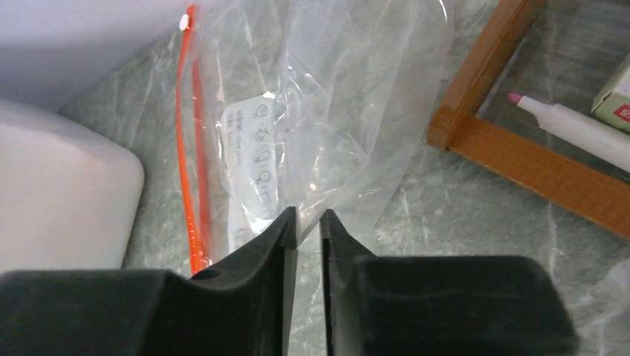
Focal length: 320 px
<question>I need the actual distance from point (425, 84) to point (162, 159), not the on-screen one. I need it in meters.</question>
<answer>Roughly 0.255 m in a straight line.</answer>
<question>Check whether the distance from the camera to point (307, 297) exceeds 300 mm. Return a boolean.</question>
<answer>False</answer>
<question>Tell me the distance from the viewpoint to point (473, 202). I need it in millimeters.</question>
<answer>Maybe 182 mm.</answer>
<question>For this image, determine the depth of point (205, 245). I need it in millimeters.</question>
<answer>278 mm from the camera.</answer>
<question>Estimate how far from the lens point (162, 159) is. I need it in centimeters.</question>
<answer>Maybe 31.9 cm.</answer>
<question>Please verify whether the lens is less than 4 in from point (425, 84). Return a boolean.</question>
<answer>False</answer>
